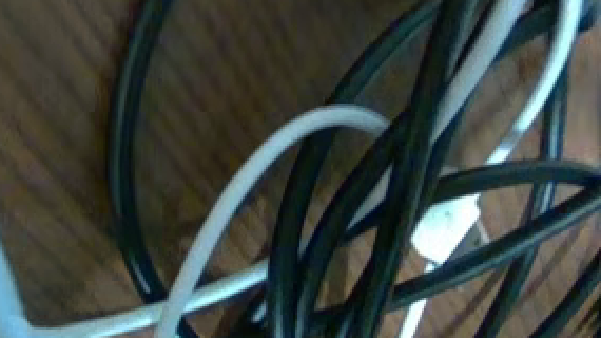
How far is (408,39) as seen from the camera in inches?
5.20

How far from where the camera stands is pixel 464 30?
11.5 cm

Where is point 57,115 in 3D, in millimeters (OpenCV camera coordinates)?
(-37, -8, 100)

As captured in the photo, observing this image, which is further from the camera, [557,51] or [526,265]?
[526,265]

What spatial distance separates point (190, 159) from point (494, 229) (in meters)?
0.092

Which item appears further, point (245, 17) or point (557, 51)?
point (557, 51)

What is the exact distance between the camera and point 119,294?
0.118 meters

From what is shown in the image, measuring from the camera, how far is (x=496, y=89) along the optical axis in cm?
16.1

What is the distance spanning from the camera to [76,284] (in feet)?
0.367

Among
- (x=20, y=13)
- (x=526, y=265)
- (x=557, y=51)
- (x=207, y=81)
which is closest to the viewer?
(x=20, y=13)

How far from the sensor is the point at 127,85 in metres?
0.103

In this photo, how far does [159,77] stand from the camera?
10.9 centimetres

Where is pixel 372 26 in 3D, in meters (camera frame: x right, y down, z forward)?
(0.012, -0.026, 0.133)

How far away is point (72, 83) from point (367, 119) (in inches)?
2.05

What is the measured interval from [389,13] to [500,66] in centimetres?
3.7

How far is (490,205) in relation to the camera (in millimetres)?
175

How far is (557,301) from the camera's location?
0.213 m

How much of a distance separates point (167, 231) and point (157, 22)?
3.7cm

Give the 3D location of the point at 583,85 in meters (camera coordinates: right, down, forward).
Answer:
(0.066, -0.019, 0.180)

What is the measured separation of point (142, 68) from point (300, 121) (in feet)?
0.097

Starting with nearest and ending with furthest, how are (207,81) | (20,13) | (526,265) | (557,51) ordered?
(20,13) → (207,81) → (557,51) → (526,265)

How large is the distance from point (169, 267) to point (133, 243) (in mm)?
13

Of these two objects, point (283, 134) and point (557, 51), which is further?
point (557, 51)
